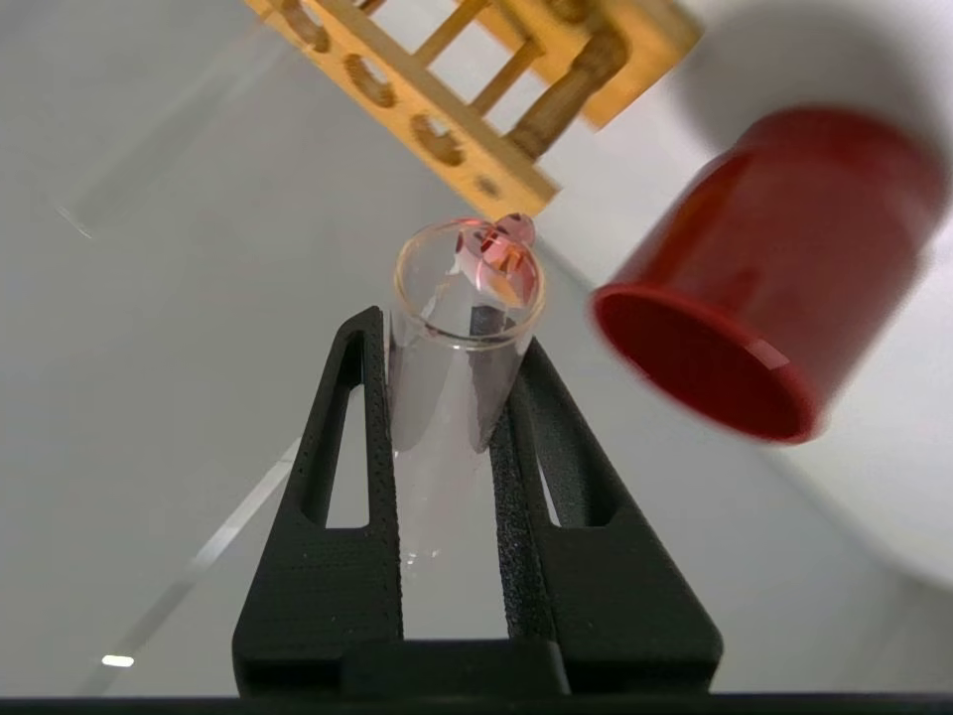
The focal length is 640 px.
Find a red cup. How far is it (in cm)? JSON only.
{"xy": [747, 304], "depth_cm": 18.3}
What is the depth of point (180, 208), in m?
0.411
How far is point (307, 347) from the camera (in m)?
0.420
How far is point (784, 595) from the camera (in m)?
0.458
